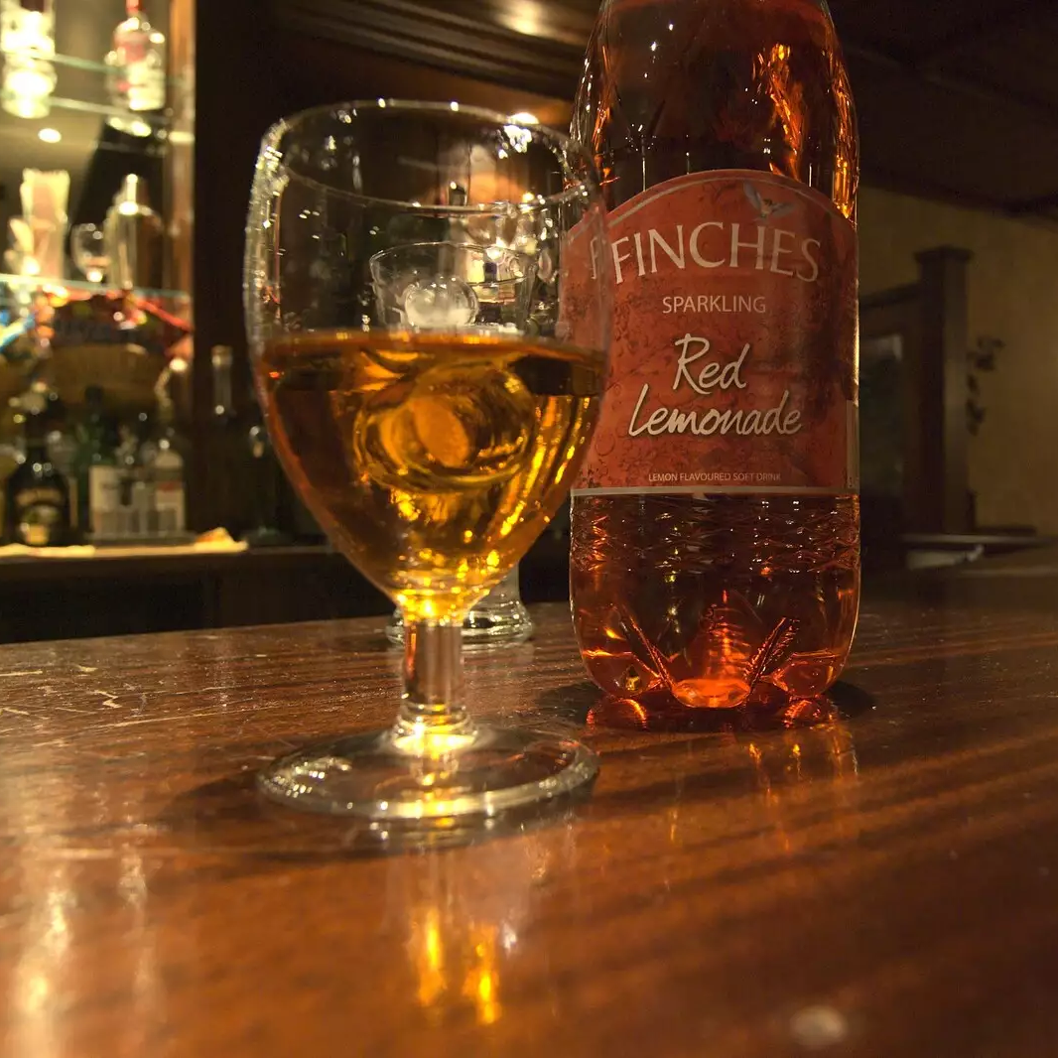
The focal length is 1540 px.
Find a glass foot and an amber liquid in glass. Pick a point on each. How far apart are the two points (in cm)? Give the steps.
Glass foot: pixel (429, 774), depth ≈ 30.3 cm
Amber liquid in glass: pixel (431, 449), depth ≈ 31.3 cm
Gap in the image plane ≈ 6.4 cm
Depth gap = 31.3 - 30.3 = 1.0 cm
Straight-line distance = √(gap in the image plane² + depth gap²) = √(6.4² + 1.0²) = 6.5 cm
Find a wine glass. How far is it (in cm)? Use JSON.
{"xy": [424, 405], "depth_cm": 31.2}
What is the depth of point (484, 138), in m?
0.32
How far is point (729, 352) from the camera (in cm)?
35.0
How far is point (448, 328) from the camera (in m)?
0.31
